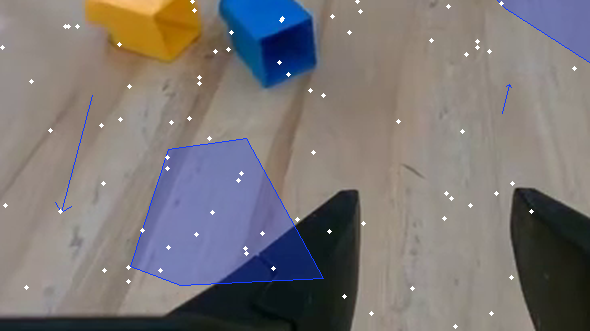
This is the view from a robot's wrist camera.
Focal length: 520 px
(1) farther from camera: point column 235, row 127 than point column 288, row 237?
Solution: Yes
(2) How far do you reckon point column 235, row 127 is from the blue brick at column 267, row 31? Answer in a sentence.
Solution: Taking depth into account, point column 235, row 127 and the blue brick at column 267, row 31 are 4.9 cm apart.
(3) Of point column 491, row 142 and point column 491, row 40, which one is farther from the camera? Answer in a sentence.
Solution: Of the pair point column 491, row 40 and point column 491, row 142, the one farther out is point column 491, row 40.
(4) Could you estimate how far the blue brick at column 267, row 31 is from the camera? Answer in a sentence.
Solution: The camera sees the blue brick at column 267, row 31 at a depth of 25.1 cm.
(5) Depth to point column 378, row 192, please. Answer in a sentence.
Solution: Along the camera's viewing axis, point column 378, row 192 is 22.4 cm out.
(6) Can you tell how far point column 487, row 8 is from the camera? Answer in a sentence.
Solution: Relative to the camera, point column 487, row 8 sits at a depth of 29.6 cm.
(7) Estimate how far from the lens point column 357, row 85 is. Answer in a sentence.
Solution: Point column 357, row 85 lies at roughly 26.7 cm from the camera.
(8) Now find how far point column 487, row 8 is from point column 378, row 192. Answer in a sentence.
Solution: The straight-line distance between point column 378, row 192 and point column 487, row 8 is 15.2 cm.
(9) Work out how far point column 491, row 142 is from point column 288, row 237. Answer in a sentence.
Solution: The actual distance between point column 491, row 142 and point column 288, row 237 is close to 17.7 cm.
